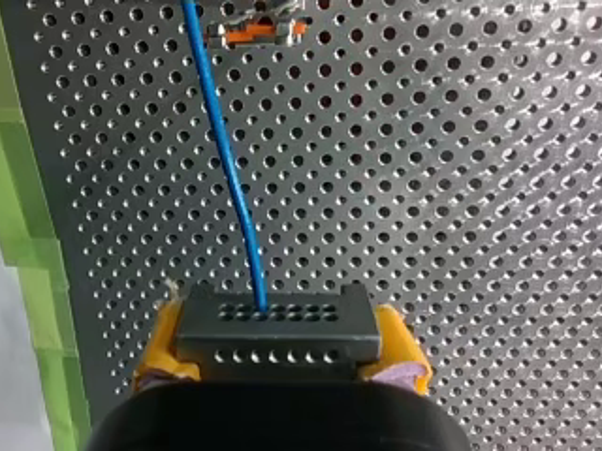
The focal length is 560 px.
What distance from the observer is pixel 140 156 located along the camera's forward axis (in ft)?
1.327

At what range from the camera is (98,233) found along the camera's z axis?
0.433 m

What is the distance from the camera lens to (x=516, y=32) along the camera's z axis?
0.356 meters

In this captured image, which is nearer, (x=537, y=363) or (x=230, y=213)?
(x=230, y=213)

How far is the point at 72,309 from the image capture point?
46.6cm

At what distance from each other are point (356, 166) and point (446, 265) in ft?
0.337

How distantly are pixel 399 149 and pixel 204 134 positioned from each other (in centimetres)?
13.5

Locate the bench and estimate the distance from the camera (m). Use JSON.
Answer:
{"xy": [480, 188], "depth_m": 0.398}

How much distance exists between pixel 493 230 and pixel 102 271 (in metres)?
0.300

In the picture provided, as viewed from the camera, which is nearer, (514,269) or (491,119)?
(491,119)

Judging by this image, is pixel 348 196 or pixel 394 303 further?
pixel 394 303

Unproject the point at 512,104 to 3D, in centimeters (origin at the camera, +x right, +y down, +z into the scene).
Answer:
(13.5, -7.7, 37.4)

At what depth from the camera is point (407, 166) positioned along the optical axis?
39.5 cm

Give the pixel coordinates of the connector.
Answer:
(279,329)

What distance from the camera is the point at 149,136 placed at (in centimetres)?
39.8

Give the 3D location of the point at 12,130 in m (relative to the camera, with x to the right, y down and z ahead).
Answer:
(-0.209, -0.069, 0.404)

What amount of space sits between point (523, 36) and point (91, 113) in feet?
0.942

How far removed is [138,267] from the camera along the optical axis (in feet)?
1.455

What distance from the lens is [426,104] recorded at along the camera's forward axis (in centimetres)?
37.7
